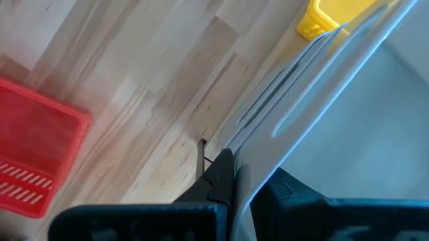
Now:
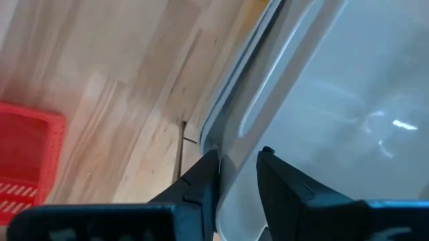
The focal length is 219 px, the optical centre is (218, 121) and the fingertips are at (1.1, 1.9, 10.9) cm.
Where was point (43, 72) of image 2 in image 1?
[81, 70]
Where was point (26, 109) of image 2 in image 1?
[58, 103]
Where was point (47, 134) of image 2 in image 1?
[75, 130]
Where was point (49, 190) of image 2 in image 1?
[61, 185]
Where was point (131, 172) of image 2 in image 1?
[142, 180]
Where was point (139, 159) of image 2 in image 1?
[152, 169]
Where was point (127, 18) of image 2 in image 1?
[168, 32]
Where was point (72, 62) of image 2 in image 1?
[111, 64]
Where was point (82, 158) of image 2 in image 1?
[98, 158]
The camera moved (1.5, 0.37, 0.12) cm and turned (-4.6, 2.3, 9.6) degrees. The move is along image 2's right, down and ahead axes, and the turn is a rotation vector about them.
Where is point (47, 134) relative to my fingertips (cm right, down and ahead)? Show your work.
In image 1: (75, 130)
Lens distortion: small
Corrected for the turn = (75, 130) rotated by (4.6, -2.3, -9.6) degrees = (65, 138)
Disparity in x = 65 − 47 = 18 px
Pixels from centre = 65 − 218 = -153 px
Depth = (focal length × move right − pixels from centre × move ahead) / disparity = (219 × 1.5 − (-153) × 0.12) / 18 = (328.5 − (-18.36)) / 18 = 346.86 / 18 = 19.3 cm
Right of the camera = (x − centre x) × depth / focal length = (47 − 218) × 19.3 / 219 = -15.1 cm
Down from the camera = (y − centre y) × depth / focal length = (134 − 121) × 19.3 / 219 = 1.1 cm
Offset = (right, down, depth) − fingertips = (-15.1, 1.1, 19.3) − (1.1, 1.9, 10.9) = (-16.2, -0.8, 8.4) cm
Between the fingers? no
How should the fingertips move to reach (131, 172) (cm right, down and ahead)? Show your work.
In image 1: (142, 180)
Lens distortion: small
Corrected for the turn = (142, 180) rotated by (4.6, -2.3, -9.6) degrees = (143, 175)
Disparity in x = 143 − 131 = 12 px
Pixels from centre = 143 − 218 = -75 px
Depth = (focal length × move right − pixels from centre × move ahead) / disparity = (219 × 1.5 − (-75) × 0.12) / 12 = (328.5 − (-9)) / 12 = 337.5 / 12 = 28.1 cm
Right of the camera = (x − centre x) × depth / focal length = (131 − 218) × 28.1 / 219 = -11.2 cm
Down from the camera = (y − centre y) × depth / focal length = (172 − 121) × 28.1 / 219 = 6.5 cm
Offset = (right, down, depth) − fingertips = (-11.2, 6.5, 28.1) − (1.1, 1.9, 10.9) = (-12.3, 4.6, 17.2) cm
Between the fingers? no
